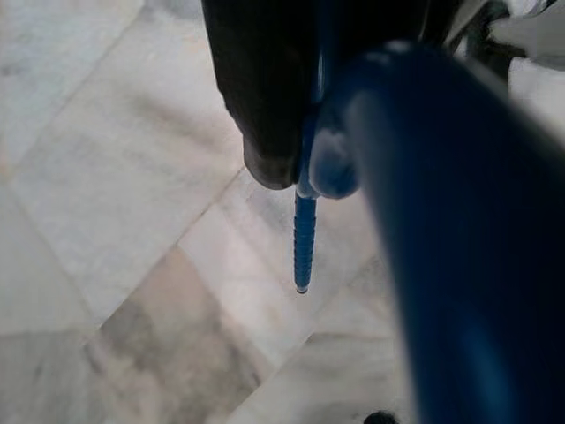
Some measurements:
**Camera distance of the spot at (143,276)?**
67 centimetres.

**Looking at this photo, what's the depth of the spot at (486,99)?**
8 centimetres or so.

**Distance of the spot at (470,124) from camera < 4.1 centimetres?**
nope

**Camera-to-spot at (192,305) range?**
The depth is 67 centimetres.

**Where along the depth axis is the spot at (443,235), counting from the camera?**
The depth is 7 centimetres.

